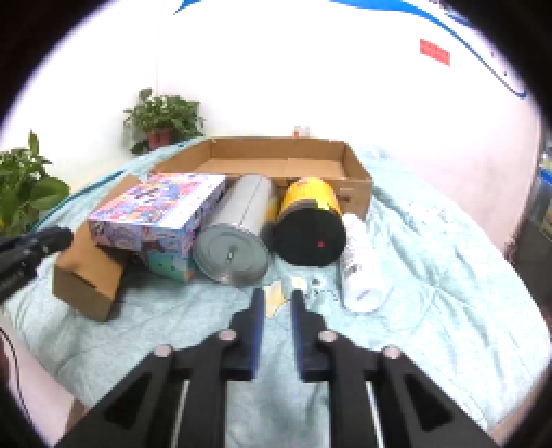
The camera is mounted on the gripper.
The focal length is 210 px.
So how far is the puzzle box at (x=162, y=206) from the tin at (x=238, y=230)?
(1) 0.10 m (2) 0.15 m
1
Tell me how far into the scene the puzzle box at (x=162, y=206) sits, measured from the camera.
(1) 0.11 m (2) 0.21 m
2
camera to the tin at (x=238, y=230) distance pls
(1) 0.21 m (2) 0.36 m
1
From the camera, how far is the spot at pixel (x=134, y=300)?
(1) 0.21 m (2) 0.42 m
1
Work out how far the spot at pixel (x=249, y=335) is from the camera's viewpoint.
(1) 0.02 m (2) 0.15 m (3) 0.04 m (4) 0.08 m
4
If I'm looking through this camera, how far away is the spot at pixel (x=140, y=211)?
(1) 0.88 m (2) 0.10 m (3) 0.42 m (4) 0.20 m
4
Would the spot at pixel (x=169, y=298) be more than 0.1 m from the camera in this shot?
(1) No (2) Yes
2
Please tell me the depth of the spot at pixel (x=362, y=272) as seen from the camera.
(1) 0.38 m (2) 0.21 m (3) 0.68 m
2
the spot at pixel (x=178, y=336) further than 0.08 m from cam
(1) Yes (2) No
1
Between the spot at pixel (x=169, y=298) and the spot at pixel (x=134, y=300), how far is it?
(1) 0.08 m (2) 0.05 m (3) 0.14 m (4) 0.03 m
2
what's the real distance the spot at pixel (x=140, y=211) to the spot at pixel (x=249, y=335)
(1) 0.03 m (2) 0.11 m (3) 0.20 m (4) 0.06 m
3
